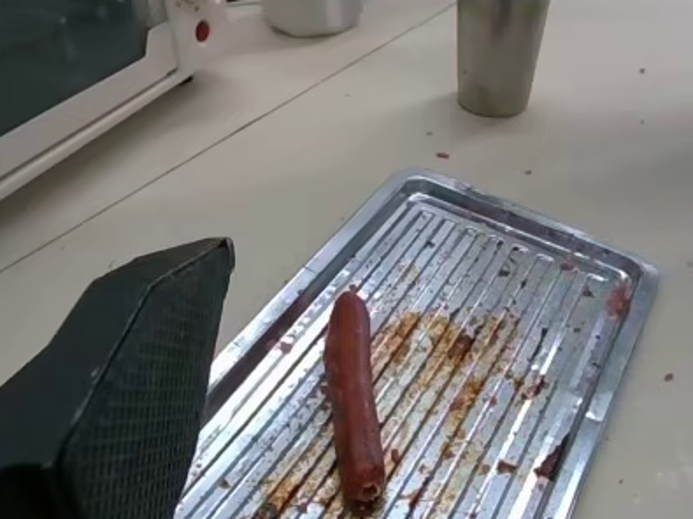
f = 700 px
From the camera's viewpoint, the closer of the sausage at (x=351, y=398) and the surface at (x=150, y=500) is the surface at (x=150, y=500).
The vector from the sausage at (x=351, y=398) to the surface at (x=413, y=481) has a length of 37 millimeters.
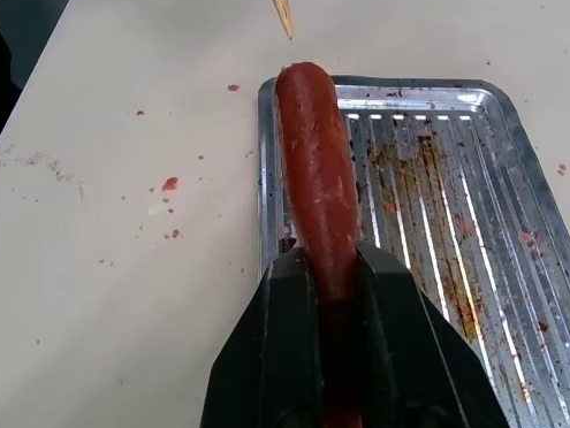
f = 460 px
From the camera's viewpoint, the closer of the surface at (x=440, y=270) and the sausage at (x=318, y=175) is the sausage at (x=318, y=175).
The vector from the surface at (x=114, y=297) to the sausage at (x=318, y=175) has a length of 141 millimeters.
